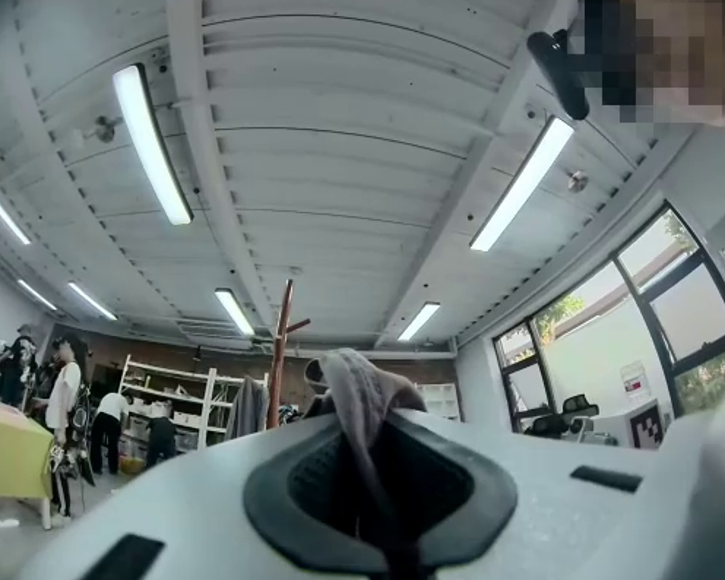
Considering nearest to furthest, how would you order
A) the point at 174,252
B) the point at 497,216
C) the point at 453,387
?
the point at 497,216, the point at 174,252, the point at 453,387

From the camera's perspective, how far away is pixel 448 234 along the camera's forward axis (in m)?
1.869

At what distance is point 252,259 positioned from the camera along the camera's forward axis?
2406mm

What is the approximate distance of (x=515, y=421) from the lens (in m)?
2.951

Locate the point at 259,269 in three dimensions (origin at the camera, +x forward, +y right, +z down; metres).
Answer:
(2.557, -1.247, -0.256)

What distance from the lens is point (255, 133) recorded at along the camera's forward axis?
51.44 inches

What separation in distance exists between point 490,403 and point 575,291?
237.9 cm

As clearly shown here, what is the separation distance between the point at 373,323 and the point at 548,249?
9.540 ft

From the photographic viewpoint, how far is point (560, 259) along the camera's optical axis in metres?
2.254

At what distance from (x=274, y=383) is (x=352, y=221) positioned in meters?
1.684

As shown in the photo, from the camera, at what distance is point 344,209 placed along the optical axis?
1905mm

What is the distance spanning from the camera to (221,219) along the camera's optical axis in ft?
5.758

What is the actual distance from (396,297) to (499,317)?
190.9cm

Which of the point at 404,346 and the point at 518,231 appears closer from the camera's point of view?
the point at 518,231

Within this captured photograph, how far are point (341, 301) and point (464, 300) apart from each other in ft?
6.296

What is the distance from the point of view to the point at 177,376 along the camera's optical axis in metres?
3.245

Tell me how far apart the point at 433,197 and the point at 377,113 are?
32.72 inches

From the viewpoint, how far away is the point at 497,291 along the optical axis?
305.8cm

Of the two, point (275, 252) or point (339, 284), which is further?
point (339, 284)

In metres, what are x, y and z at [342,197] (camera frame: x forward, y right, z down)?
(1.802, -0.170, -0.780)

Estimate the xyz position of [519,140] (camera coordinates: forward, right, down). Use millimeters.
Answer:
(1269, 1158, -1149)

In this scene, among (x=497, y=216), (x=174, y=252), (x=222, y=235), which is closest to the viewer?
(x=497, y=216)

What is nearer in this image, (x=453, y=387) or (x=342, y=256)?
(x=342, y=256)
